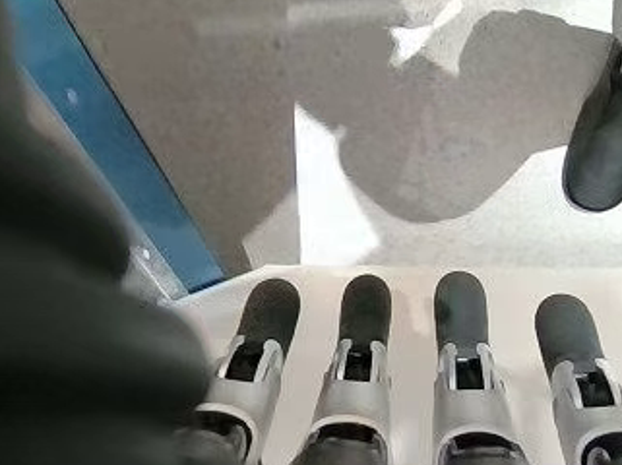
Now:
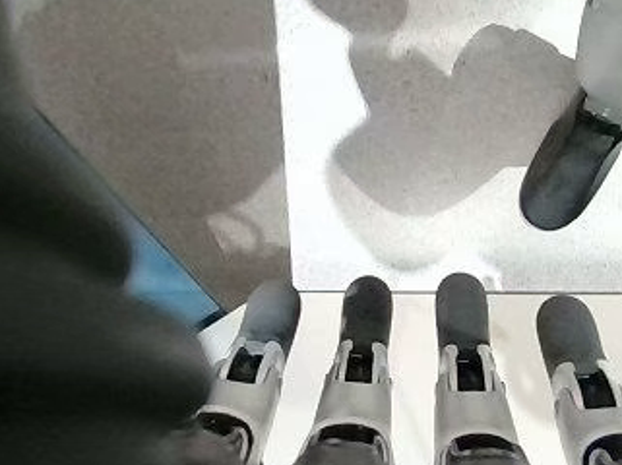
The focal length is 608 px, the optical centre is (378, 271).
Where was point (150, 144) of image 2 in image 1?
[157, 114]
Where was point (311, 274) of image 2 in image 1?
[320, 254]
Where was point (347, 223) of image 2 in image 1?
[359, 200]
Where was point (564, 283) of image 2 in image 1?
[589, 267]
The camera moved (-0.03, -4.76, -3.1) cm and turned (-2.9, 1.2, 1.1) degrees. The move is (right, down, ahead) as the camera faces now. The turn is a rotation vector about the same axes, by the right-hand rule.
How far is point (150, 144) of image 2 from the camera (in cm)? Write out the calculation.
In image 1: (157, 114)
Lens distortion: small
Without the rotation = (157, 114) rotated by (2.9, -1.2, -1.1) degrees = (136, 84)
Disparity in y = 84 - 144 = -60 px
Pixels from centre = 84 - 271 = -187 px
Depth = (focal length * move down - pixels from centre * move ahead) / disparity = (608 * (-4.76) - (-187) * (-3.1)) / (-60) = (-2894.08 - 579.7) / (-60) = -3473.78 / (-60) = 57.9 cm
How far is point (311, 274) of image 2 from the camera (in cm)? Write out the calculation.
In image 1: (320, 254)
Lens distortion: small
Without the rotation = (320, 254) rotated by (2.9, -1.2, -1.1) degrees = (306, 224)
Disparity in y = 224 - 274 = -50 px
Pixels from centre = 224 - 271 = -47 px
Depth = (focal length * move down - pixels from centre * move ahead) / disparity = (608 * (-4.76) - (-47) * (-3.1)) / (-50) = (-2894.08 - 145.7) / (-50) = -3039.78 / (-50) = 60.8 cm
